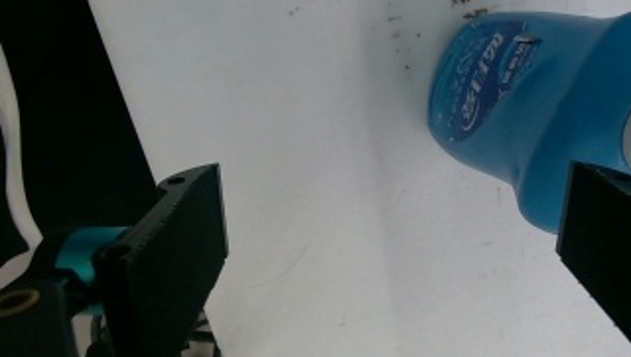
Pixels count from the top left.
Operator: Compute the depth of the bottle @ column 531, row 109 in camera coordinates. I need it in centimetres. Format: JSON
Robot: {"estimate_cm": 15.5}
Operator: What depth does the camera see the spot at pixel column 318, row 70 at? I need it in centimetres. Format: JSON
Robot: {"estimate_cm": 28.0}
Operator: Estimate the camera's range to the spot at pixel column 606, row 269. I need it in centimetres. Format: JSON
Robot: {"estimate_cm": 8.1}
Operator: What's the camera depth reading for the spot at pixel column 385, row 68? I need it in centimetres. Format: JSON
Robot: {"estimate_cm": 28.0}
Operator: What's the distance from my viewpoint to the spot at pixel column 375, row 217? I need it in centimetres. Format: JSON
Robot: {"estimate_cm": 31.4}
